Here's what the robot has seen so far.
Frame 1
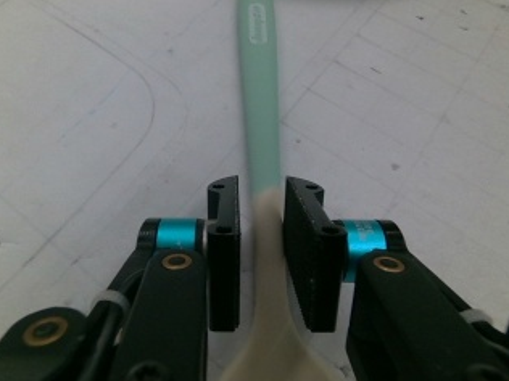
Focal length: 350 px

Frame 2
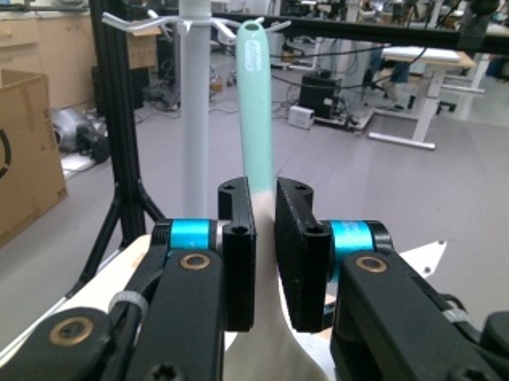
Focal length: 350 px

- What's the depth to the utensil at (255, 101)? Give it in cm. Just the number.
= 11.5
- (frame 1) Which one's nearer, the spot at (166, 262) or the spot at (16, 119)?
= spot at (166, 262)
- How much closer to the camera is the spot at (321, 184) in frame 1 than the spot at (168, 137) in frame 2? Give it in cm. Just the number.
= 251.7
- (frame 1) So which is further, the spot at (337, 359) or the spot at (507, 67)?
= spot at (507, 67)
